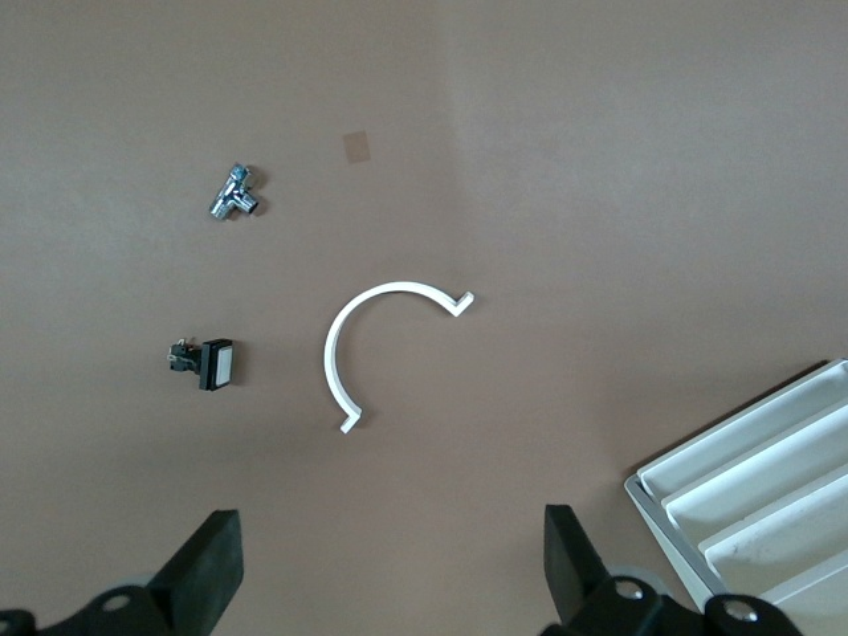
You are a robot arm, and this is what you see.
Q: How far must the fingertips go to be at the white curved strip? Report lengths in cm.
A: 38.0 cm
